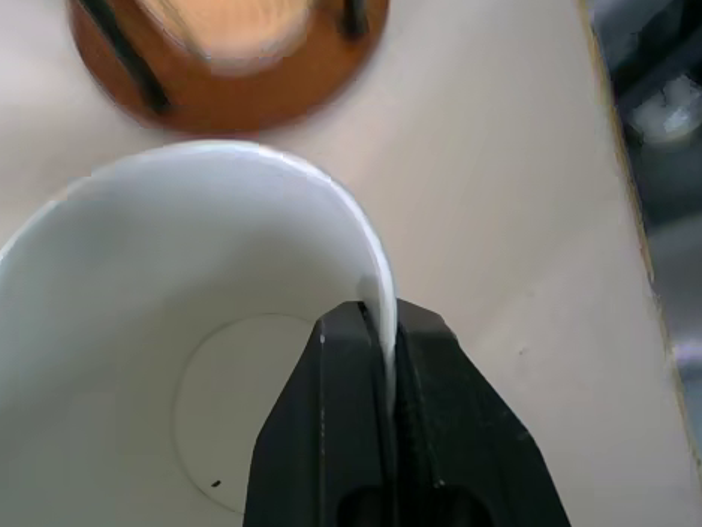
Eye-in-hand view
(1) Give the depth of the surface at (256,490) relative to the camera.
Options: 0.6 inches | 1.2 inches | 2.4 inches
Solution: 2.4 inches
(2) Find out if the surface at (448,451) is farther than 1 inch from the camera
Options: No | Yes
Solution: Yes
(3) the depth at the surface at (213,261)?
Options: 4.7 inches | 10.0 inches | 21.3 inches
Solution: 4.7 inches
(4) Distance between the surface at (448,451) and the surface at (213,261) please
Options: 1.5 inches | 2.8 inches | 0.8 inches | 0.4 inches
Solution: 2.8 inches
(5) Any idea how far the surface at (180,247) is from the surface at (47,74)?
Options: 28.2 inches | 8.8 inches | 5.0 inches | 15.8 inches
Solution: 5.0 inches
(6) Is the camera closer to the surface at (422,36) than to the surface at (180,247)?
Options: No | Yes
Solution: No
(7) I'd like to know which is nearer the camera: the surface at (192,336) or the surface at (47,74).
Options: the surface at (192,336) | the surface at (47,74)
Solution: the surface at (192,336)
